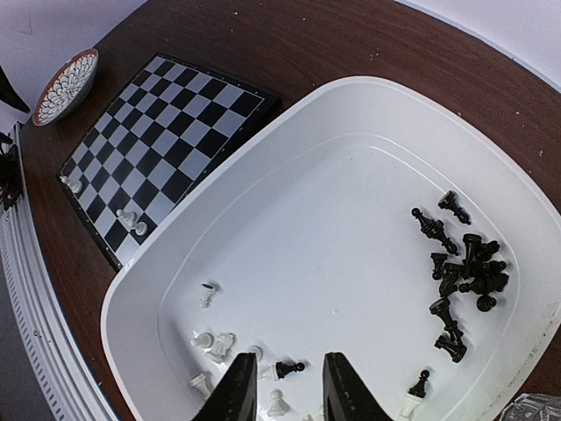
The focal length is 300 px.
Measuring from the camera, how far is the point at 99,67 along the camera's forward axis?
516mm

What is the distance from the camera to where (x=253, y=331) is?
0.260m

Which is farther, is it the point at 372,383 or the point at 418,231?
the point at 418,231

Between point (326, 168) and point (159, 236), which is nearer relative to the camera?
point (159, 236)

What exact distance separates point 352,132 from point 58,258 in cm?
44.3

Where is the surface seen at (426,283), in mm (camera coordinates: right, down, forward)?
(127, 68, 240)

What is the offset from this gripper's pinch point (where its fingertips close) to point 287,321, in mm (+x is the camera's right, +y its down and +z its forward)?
(0, 48, 166)

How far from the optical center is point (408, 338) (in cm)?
22.8

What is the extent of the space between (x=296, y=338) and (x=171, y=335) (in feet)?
0.420

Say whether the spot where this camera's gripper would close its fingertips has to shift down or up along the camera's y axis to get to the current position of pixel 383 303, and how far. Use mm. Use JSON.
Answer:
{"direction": "down", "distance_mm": 29}

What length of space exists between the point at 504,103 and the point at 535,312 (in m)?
0.255

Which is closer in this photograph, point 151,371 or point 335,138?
point 151,371

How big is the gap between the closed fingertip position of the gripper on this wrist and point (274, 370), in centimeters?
17.2

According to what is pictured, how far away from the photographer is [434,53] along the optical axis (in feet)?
1.085

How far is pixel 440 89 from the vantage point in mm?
310

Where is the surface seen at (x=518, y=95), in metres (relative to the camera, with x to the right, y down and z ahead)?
(0.303, -0.146, 0.283)

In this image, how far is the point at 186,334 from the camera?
0.894ft

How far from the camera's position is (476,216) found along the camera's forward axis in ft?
0.794

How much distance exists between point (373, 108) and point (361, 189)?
0.080m

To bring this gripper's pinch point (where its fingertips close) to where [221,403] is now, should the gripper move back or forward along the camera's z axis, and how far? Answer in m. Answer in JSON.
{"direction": "back", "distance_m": 0.030}

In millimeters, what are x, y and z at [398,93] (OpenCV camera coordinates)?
(97, -98, 230)

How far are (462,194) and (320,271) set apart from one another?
0.509 feet

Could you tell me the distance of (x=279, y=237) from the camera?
288mm

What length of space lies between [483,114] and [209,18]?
1.588 ft

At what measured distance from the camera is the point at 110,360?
0.201 m

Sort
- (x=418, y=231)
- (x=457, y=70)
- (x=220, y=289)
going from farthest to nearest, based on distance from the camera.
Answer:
(x=457, y=70), (x=220, y=289), (x=418, y=231)

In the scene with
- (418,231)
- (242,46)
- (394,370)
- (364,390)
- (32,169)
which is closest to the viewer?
(364,390)
